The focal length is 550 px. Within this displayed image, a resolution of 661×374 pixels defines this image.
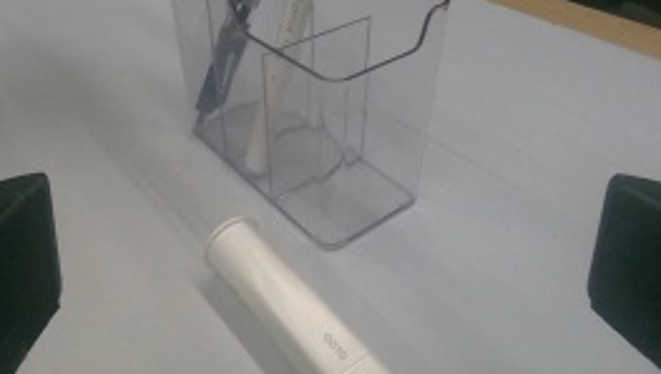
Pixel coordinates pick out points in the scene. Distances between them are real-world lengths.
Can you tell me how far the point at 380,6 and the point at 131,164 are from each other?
15.5cm

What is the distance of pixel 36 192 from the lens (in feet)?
0.247

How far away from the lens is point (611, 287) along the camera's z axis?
0.288 ft

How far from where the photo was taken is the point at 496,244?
0.254 meters

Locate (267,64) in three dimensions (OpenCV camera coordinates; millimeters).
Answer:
(-25, -49, 213)

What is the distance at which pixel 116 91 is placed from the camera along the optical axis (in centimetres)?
34.6

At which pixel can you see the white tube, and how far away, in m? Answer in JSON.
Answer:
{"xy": [297, 320], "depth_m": 0.192}

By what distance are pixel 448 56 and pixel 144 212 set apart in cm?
24.1

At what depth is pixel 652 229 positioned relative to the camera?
3.18 inches

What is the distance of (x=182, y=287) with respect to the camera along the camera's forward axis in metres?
0.226

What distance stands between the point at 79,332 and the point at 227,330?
5.8 centimetres

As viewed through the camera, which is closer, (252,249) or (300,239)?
(252,249)

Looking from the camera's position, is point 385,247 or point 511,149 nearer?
point 385,247

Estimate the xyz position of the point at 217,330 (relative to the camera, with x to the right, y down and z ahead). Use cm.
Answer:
(-4.4, 5.6, 21.2)

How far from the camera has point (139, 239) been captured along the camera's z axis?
24.6 centimetres

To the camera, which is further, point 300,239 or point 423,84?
point 300,239

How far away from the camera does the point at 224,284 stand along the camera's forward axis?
22.9cm

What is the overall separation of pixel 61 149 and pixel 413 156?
0.640 feet
